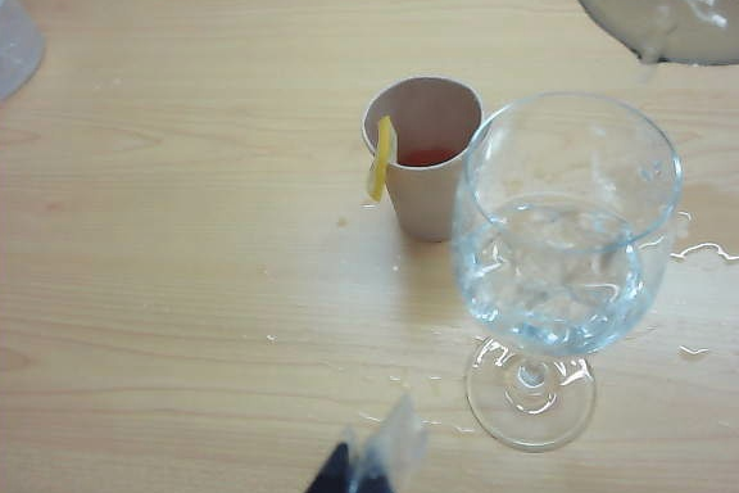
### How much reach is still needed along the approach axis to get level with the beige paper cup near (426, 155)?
12.5 inches

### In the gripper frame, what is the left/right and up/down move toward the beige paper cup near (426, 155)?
right by 0.7 inches / down by 2.8 inches

